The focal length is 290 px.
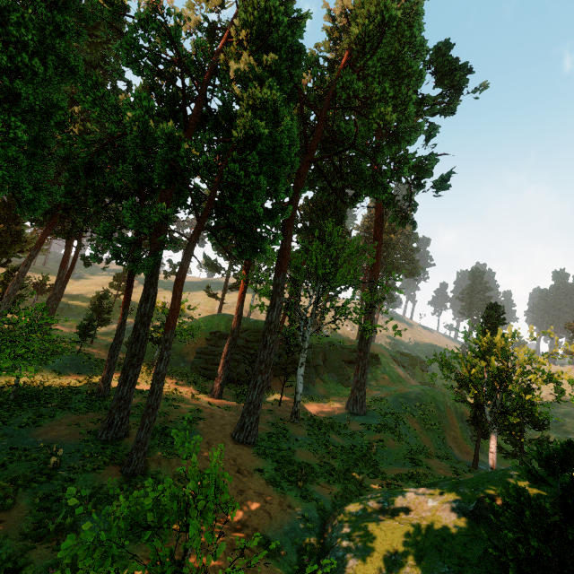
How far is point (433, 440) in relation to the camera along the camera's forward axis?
29.7 metres

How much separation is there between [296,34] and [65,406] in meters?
26.9

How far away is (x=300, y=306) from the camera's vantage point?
1049 inches

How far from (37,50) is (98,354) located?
2594 cm

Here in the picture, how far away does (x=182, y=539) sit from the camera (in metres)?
9.24

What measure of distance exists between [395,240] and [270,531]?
6658cm

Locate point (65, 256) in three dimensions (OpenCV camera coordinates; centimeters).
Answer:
(-2416, -338, 3136)

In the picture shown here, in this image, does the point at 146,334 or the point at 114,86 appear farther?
the point at 114,86

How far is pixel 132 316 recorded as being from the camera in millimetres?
54188

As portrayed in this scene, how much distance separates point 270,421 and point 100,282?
62.0m

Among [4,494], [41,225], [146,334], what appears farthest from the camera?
[41,225]

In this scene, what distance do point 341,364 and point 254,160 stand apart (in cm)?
3403

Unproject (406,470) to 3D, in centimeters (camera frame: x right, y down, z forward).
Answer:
(797, 1220, 1909)

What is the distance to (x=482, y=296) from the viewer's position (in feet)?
238

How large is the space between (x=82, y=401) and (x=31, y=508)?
9.30 meters

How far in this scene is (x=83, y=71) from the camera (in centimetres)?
1443

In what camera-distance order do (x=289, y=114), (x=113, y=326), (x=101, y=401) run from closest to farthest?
(x=289, y=114) → (x=101, y=401) → (x=113, y=326)

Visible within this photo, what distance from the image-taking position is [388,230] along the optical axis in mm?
56781

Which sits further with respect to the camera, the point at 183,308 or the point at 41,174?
the point at 183,308

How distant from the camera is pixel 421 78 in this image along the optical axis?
23.3 m

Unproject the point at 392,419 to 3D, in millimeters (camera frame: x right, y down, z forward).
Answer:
(10568, 13266, 28781)

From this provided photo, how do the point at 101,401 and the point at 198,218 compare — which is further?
the point at 101,401

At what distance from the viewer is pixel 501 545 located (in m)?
8.07
